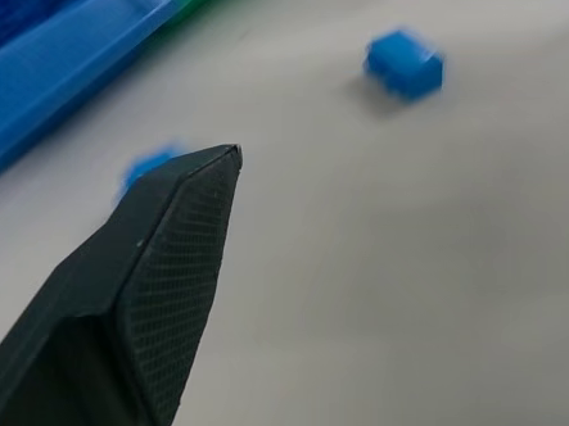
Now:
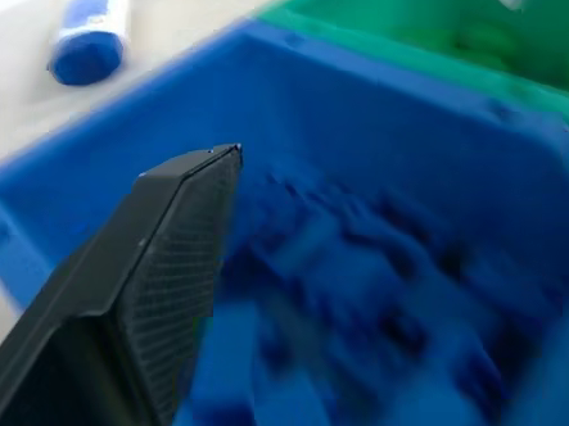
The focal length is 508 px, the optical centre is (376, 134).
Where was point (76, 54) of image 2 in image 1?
out of view
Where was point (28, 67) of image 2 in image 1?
out of view
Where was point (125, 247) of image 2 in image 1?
on the gripper
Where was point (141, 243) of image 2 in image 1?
on the gripper
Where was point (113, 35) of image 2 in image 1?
out of view
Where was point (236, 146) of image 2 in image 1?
on the gripper
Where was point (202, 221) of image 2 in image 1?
on the gripper
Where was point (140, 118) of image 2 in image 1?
out of view
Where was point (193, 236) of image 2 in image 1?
on the gripper
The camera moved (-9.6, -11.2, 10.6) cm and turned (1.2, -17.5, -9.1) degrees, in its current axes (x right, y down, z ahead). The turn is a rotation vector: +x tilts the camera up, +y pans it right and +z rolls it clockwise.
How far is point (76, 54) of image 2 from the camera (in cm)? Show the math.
In image 1: out of view, so can't triangulate
Depth by eye ≈ 35.7 cm
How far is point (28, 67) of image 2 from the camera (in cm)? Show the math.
In image 1: out of view, so can't triangulate
Depth by eye ≈ 40.2 cm
